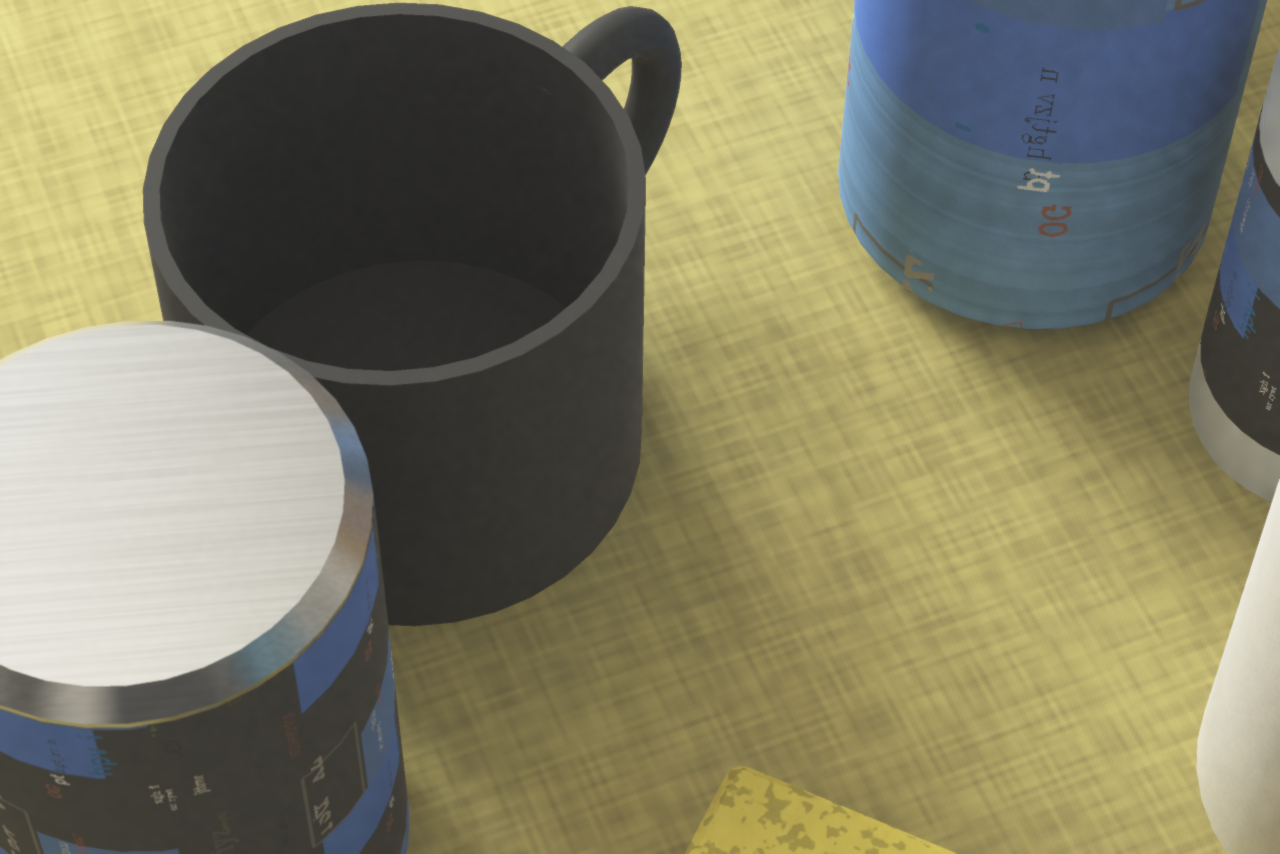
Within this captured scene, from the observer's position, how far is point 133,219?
616mm

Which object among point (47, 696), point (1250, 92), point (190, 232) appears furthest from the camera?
point (1250, 92)

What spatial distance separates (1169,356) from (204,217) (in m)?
0.20

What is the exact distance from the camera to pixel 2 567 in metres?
0.43

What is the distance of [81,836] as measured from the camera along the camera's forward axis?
452 mm

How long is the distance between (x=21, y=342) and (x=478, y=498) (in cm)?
12.3

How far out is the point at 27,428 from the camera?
1.472ft

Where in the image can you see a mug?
[434,256]

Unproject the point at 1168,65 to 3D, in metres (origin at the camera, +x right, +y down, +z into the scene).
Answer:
(0.096, -0.066, 0.535)

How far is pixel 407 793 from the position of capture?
53.7 centimetres

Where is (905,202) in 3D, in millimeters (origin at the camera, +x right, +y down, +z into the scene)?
(53, -44, 581)

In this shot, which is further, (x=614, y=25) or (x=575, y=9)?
(x=575, y=9)

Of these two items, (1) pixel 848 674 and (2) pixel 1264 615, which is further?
(1) pixel 848 674

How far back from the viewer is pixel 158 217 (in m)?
0.52

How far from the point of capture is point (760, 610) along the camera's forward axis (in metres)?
0.56

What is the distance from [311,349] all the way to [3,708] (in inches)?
7.00

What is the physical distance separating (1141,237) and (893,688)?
10.3cm

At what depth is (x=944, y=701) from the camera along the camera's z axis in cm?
54.9
